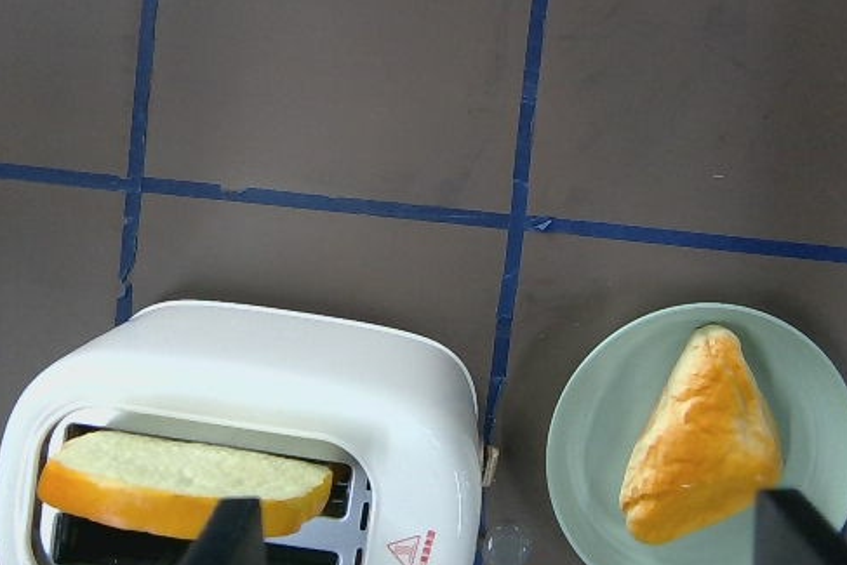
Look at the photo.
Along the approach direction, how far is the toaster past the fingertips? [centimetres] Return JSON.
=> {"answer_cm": 21.0}
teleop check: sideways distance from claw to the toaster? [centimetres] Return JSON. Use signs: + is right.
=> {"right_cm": -5.0}
